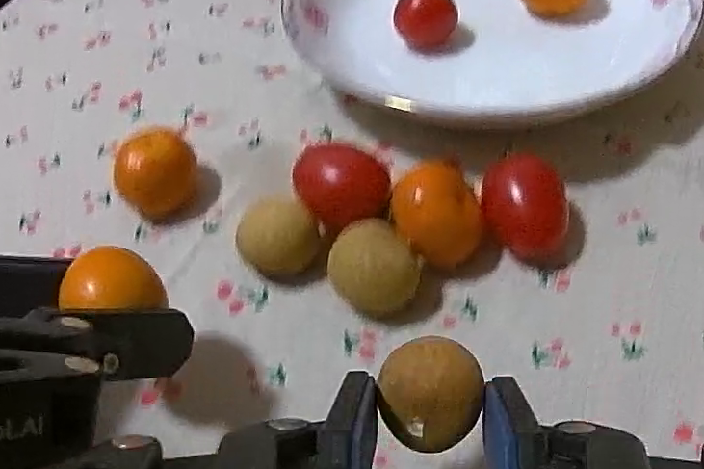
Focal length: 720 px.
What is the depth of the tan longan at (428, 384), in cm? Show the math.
True size ≈ 2.4 cm
Edges: (413, 340), (450, 448)
Apparent size = √((450 - 413)² + (448 - 340)²) = 114 px
Distance = focal length × true size / apparent size = 720 × 2.4 / 114 = 15.2 cm
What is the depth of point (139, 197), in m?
0.264
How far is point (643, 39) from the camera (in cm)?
30.2
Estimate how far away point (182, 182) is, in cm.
26.8
